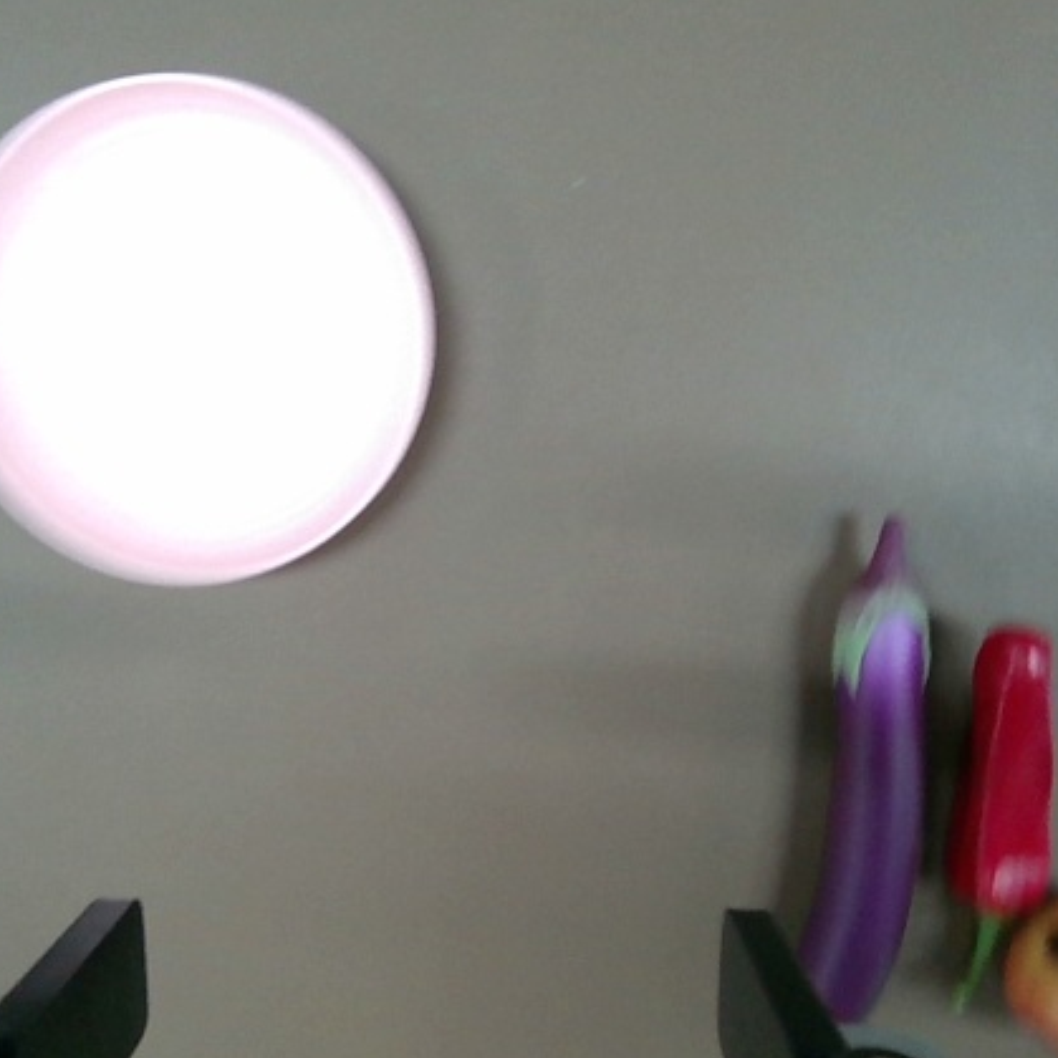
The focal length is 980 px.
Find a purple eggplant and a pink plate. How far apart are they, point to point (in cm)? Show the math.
Purple eggplant: at (849, 948), depth ≈ 41.9 cm
Pink plate: at (180, 329), depth ≈ 41.1 cm
Gap across the image ≈ 38.9 cm
Depth gap = 41.9 - 41.1 = 0.8 cm
Straight-line distance = sqrt(gap across the image^2 + depth gap^2) = sqrt(38.9^2 + 0.8^2) = 38.9 cm
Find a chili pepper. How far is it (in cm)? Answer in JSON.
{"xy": [1001, 847], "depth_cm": 41.1}
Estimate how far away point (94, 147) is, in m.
0.393
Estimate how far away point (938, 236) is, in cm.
40.8
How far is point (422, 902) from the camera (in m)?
0.460
